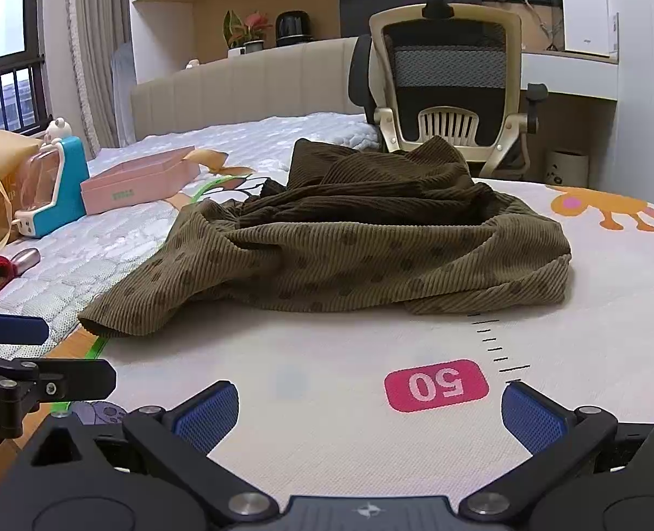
Pick the nearer of the point at [623, 132] and the point at [60, 73]. Answer in a sentence.
Out of the point at [623, 132] and the point at [60, 73], closest to the camera is the point at [623, 132].
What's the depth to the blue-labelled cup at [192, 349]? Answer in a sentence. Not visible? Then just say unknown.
unknown
Tell me: the point at [494, 171] or the crumpled brown garment at [351, 242], which is nearer the camera? Answer in a sentence. Not visible? Then just say unknown.
When the point at [494, 171] and the crumpled brown garment at [351, 242] are compared by distance to the camera, the closer is the crumpled brown garment at [351, 242].
Find the depth of the point at [367, 319]. Answer in a sentence.
From the lens, the point at [367, 319] is about 0.28 metres away.
